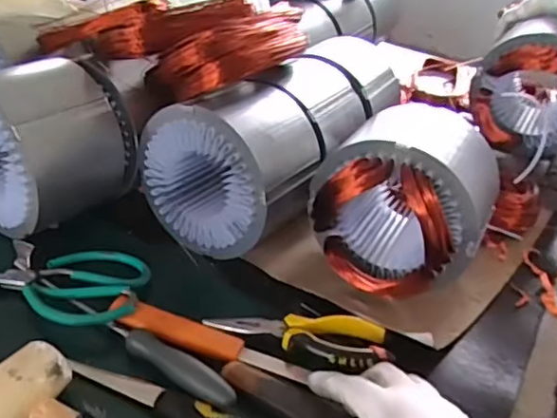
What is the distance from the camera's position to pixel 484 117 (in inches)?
31.32

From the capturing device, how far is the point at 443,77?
3.670 feet

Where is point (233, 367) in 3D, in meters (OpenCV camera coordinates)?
(-0.035, 0.123, 0.454)

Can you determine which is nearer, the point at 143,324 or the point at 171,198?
the point at 143,324

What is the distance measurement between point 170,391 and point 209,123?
0.235 metres

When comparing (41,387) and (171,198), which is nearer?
(41,387)

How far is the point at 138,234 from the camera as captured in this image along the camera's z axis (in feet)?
2.017

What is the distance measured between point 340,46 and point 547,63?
0.981 ft

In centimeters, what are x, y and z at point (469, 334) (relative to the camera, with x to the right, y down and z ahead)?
(17.5, 11.6, 54.9)

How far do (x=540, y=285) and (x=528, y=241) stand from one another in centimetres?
7.4

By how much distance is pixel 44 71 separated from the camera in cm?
56.4

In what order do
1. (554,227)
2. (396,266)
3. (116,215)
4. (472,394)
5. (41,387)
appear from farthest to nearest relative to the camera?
(554,227) > (116,215) > (396,266) > (472,394) > (41,387)

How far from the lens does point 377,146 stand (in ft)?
1.747

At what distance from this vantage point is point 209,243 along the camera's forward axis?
1.949 ft

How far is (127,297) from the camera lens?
0.506 meters

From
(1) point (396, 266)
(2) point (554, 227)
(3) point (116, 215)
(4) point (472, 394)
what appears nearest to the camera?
(4) point (472, 394)

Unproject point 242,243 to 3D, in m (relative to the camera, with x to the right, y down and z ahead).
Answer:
(-0.035, 0.034, 0.572)

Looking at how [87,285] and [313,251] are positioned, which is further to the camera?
[313,251]

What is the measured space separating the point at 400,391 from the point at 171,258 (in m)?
0.292

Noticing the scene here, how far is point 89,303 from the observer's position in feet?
1.656

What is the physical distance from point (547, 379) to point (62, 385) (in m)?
0.403

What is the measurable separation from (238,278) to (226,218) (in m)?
0.065

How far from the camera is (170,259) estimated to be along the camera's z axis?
1.957ft
